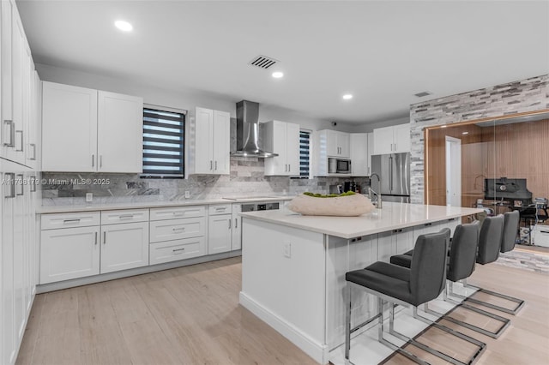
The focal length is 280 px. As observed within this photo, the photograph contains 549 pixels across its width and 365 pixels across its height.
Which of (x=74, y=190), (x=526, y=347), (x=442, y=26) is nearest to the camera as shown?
(x=526, y=347)

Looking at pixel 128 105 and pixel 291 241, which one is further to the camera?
pixel 128 105

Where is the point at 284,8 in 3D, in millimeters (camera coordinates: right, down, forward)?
(80, -1413, 2277)

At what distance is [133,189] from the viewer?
4055mm

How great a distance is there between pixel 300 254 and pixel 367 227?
525 mm

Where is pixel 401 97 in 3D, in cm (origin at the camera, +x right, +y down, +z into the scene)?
(211, -141, 464)

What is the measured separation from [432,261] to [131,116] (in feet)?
12.3

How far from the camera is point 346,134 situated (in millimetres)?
6406

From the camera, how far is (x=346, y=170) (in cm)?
632

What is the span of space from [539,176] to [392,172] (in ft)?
6.96

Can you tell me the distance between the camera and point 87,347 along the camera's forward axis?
6.72 ft

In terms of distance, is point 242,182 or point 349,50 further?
point 242,182

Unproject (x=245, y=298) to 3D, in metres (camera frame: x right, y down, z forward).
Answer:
(-0.27, 1.11, 2.66)

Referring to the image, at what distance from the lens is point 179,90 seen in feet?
14.0

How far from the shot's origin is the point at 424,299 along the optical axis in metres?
1.64

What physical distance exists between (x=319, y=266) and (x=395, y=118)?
5.28 m

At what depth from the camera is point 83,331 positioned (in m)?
2.26

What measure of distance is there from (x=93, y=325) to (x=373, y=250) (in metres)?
2.43

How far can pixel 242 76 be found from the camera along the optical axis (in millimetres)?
3732

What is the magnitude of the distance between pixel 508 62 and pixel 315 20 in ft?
8.33

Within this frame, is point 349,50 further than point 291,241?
Yes

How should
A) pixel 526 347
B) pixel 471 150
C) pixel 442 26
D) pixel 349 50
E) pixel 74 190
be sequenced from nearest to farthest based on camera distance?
pixel 526 347, pixel 442 26, pixel 349 50, pixel 74 190, pixel 471 150

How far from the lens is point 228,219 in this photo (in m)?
4.38
